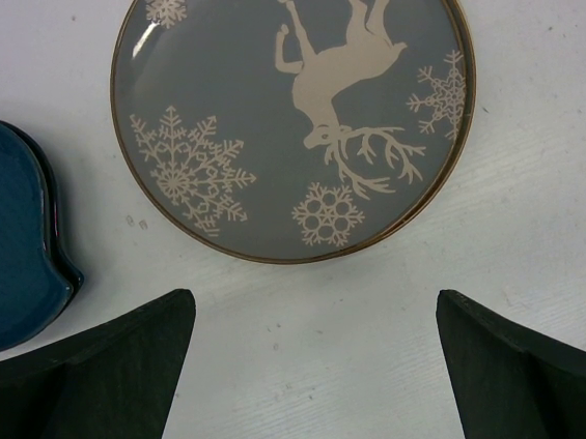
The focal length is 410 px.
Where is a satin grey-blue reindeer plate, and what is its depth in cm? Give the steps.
Pixel: (288, 128)
Opposite edges: (116, 131), (467, 131)
Span in the image = 467 - 116 = 351 px
Real span ≈ 20.8 cm
Distance = focal length · real span / span in the image = 410 · 20.8 / 351 = 24.3 cm
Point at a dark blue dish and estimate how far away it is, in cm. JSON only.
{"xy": [32, 290], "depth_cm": 27.9}
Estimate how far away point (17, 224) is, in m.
0.28
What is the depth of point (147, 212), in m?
0.30
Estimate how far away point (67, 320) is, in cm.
31.0
